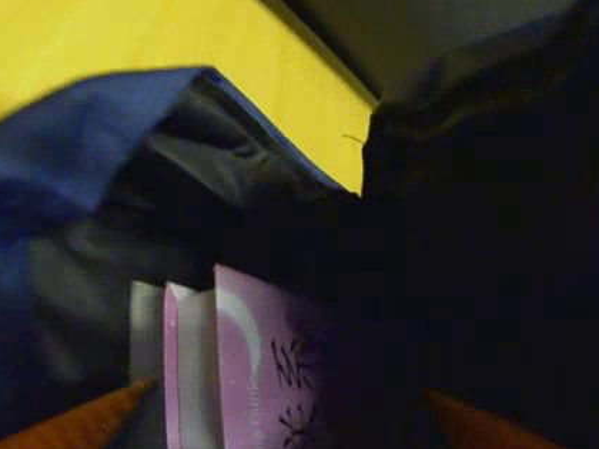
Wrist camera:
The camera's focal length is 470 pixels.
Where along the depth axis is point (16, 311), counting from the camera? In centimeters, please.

14.3

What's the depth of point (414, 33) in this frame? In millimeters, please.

439

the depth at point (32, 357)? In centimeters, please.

14.3

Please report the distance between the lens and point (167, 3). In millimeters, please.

306

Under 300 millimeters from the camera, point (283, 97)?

No.

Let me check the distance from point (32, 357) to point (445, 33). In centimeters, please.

48.2

